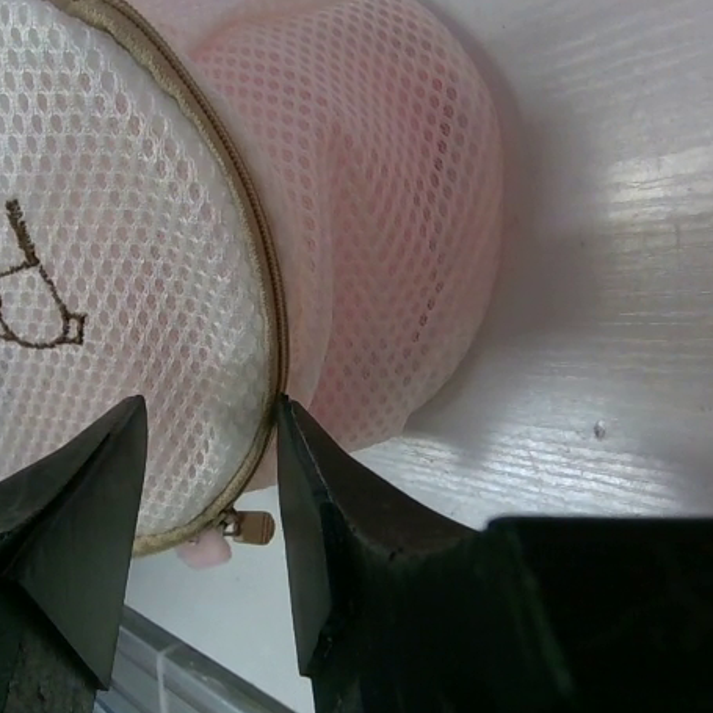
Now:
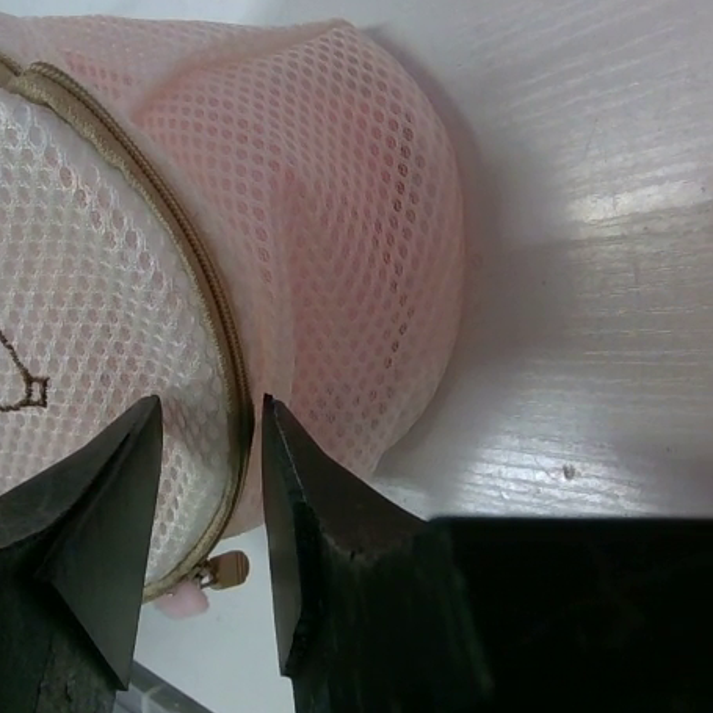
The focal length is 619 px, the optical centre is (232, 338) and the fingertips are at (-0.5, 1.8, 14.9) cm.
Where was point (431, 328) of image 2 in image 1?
[467, 287]
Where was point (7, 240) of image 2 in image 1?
[55, 171]
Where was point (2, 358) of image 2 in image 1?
[41, 293]
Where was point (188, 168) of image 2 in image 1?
[237, 111]
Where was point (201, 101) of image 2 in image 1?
[246, 52]
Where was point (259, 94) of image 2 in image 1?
[305, 48]
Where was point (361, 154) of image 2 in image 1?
[404, 112]
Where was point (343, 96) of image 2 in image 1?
[388, 54]
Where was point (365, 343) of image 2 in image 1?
[403, 300]
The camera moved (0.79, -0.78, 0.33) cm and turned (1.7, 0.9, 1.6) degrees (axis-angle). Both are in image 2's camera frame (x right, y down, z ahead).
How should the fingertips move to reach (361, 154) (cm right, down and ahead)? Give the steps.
Match in image 1: (404, 112)
Lens distortion: small
Corrected for the turn = (404, 112) rotated by (-1.7, -0.9, -1.6) degrees = (386, 129)
Shift in x = 386 - 361 = 25 px
Pixels from centre = 386 - 232 = 154 px
Depth = (focal length * move right - pixels from centre * move ahead) / shift = (619 * 0.79 - 154 * 0.33) / 25 = (489.01 - 50.82) / 25 = 438.19 / 25 = 17.5 cm
Right of the camera = (x - centre x) * depth / focal length = (361 - 232) * 17.5 / 619 = 3.6 cm
Down from the camera = (y - centre y) * depth / focal length = (154 - 338) * 17.5 / 619 = -5.2 cm
Offset = (right, down, depth) - fingertips = (3.6, -5.2, 17.5) - (-0.5, 1.8, 14.9) = (4.1, -7.0, 2.6) cm
If I closed now, would that point be between the fingertips? no
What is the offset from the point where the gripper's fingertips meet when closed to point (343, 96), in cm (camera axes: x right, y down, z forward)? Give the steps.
Match in image 1: (388, 54)
Lens distortion: small
Corrected for the turn = (388, 54) rotated by (-1.7, -0.9, -1.6) degrees = (368, 73)
Shift in x = 368 - 343 = 25 px
Pixels from centre = 368 - 232 = 136 px
Depth = (focal length * move right - pixels from centre * move ahead) / shift = (619 * 0.79 - 136 * 0.33) / 25 = (489.01 - 44.88) / 25 = 444.13 / 25 = 17.8 cm
Right of the camera = (x - centre x) * depth / focal length = (343 - 232) * 17.8 / 619 = 3.2 cm
Down from the camera = (y - centre y) * depth / focal length = (96 - 338) * 17.8 / 619 = -7.0 cm
Offset = (right, down, depth) - fingertips = (3.2, -7.0, 17.8) - (-0.5, 1.8, 14.9) = (3.7, -8.8, 2.9) cm
If I closed now, would that point be between the fingertips? no
